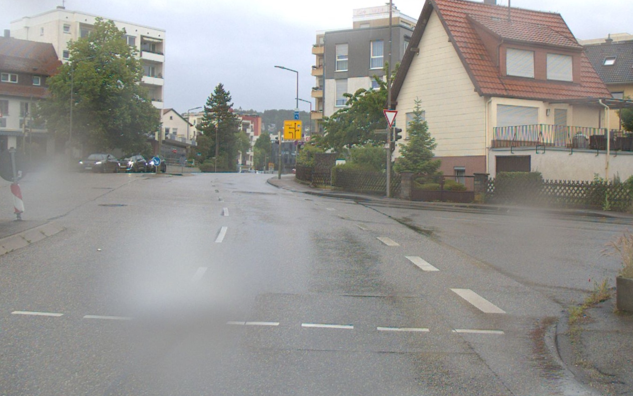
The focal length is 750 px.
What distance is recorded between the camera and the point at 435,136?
35.8 m

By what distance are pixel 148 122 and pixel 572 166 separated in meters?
54.5

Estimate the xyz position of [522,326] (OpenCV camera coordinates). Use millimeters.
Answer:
(1989, 1182, 7268)

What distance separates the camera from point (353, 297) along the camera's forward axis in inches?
338

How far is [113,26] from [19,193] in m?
61.6

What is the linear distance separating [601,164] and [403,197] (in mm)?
8440

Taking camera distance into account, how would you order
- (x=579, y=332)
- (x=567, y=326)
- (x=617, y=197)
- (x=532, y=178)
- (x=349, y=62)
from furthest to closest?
(x=349, y=62) → (x=532, y=178) → (x=617, y=197) → (x=567, y=326) → (x=579, y=332)

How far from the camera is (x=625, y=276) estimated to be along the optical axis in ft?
23.8

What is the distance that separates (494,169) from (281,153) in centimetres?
3216

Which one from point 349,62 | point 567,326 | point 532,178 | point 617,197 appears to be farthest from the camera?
point 349,62

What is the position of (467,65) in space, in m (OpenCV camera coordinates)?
(6.63, -5.55, 32.75)

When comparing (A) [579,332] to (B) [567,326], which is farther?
(B) [567,326]

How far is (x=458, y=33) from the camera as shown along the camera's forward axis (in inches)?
1338

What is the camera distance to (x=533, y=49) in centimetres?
3413

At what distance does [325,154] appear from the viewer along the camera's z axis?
2080 inches

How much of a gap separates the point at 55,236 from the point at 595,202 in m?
18.8

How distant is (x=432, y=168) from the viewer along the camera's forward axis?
104 ft

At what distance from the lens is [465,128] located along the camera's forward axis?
33706 mm

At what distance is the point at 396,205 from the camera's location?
26975 millimetres

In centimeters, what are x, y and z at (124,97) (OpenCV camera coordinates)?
(-1836, -926, 7289)

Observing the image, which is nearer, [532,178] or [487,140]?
[532,178]

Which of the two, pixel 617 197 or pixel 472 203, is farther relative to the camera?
pixel 472 203

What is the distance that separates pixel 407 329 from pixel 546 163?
2430cm
